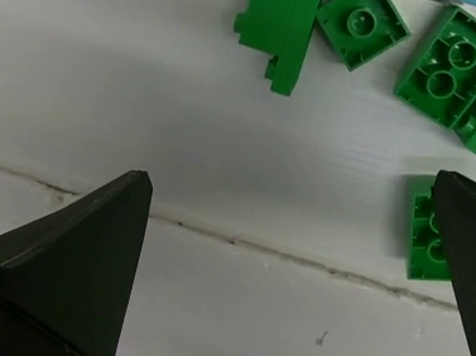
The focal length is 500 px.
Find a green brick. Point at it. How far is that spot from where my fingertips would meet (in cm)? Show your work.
Where the fingertips would meet: at (290, 181), depth ≈ 14.9 cm
Green brick: at (361, 24), depth ≈ 22.3 cm
Ahead = object depth - fingertip depth = 22.3 - 14.9 = 7.4 cm
Right of the fingertips ≈ 3.1 cm
Down from the fingertips ≈ -6.0 cm
Straight-line distance = √(ahead² + right² + down²) = √(7.4² + 3.1² + (-6.0)²) = 10.0 cm
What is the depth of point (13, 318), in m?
0.077
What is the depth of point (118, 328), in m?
0.122
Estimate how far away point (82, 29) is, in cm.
25.2
